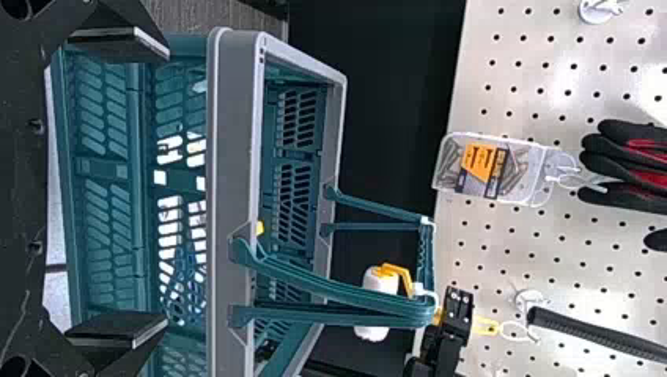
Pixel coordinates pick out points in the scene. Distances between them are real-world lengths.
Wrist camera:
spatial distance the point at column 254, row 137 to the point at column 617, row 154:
12.9 inches.
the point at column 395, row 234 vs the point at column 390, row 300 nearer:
The point at column 390, row 300.
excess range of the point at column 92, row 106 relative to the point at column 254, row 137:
1.3 inches.
